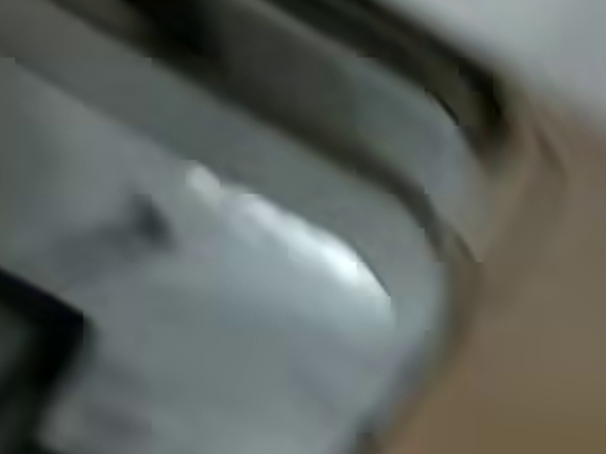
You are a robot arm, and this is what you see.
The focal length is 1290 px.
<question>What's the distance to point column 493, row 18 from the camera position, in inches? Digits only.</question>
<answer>12</answer>
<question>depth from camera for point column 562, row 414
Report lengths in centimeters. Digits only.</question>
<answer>39</answer>
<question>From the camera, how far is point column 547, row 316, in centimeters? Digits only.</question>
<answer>37</answer>
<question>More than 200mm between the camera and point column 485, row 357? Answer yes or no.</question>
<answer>Yes</answer>
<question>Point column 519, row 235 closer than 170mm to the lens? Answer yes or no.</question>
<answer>No</answer>
